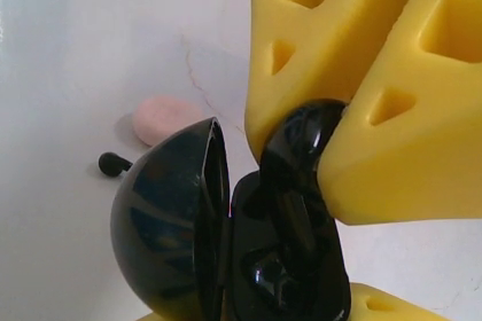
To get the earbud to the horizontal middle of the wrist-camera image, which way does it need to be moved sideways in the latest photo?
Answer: right
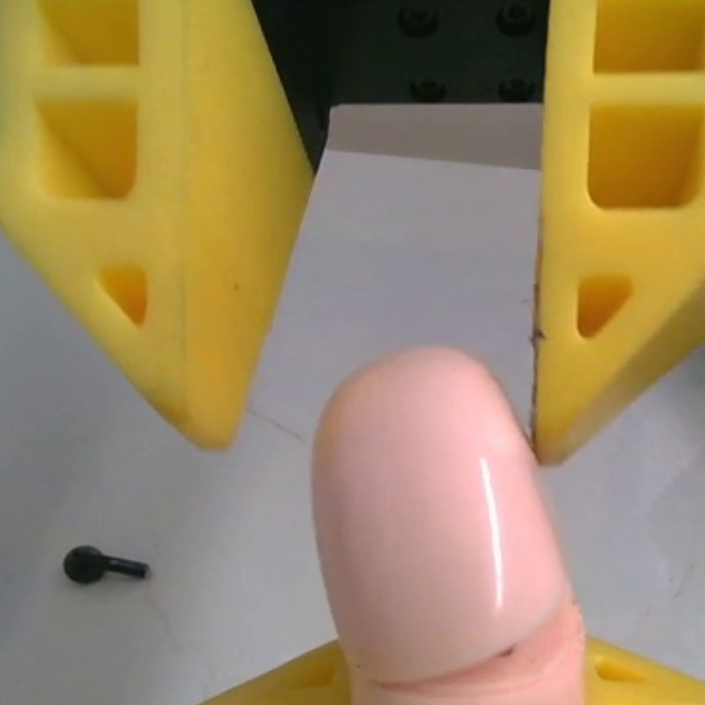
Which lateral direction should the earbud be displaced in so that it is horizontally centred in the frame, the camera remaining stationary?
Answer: right
